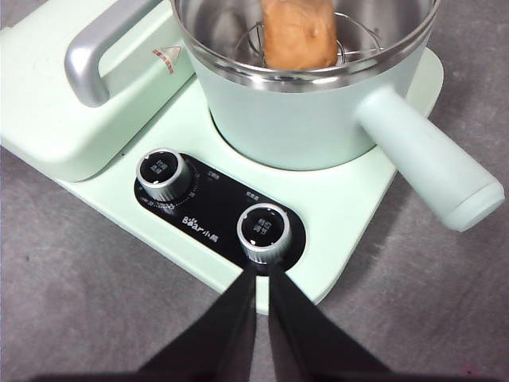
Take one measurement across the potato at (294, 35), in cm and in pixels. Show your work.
Physical span ≈ 4.5 cm
Edges: (264, 35), (336, 35)
Apparent span = 336 - 264 = 72 px
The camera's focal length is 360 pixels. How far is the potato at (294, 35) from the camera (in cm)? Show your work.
Distance from the camera = focal length · physical span / apparent span = 360 · 4.5 / 72 = 22.5 cm
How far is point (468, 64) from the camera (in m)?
0.36
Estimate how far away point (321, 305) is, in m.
0.27
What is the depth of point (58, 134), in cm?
25.4
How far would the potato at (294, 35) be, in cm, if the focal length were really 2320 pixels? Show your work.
Distance from the camera = focal length · physical span / apparent span = 2320 · 4.5 / 72 = 145.0 cm
